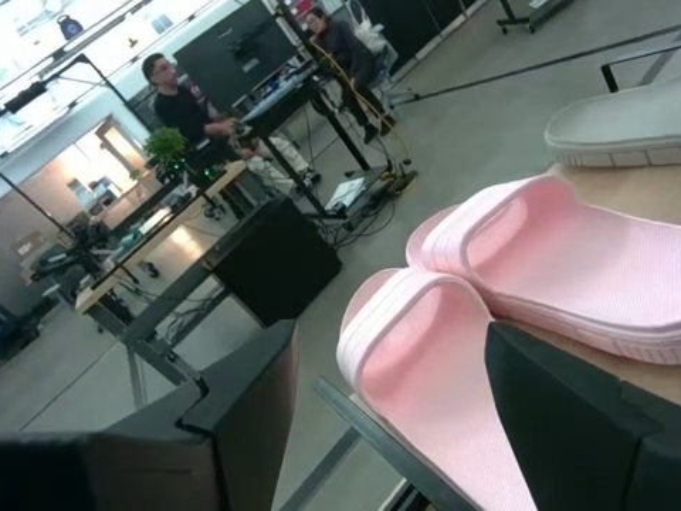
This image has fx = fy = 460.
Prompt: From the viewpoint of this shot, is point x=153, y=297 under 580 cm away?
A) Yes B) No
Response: A

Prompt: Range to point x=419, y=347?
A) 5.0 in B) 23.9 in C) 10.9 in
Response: C

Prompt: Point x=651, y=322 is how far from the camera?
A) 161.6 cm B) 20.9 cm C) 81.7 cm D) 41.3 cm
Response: B

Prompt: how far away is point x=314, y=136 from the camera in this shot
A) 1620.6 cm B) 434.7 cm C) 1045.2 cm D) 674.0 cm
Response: B

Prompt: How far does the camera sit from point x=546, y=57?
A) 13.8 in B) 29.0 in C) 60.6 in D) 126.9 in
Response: D

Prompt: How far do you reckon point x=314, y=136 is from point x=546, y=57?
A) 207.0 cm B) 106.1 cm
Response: A

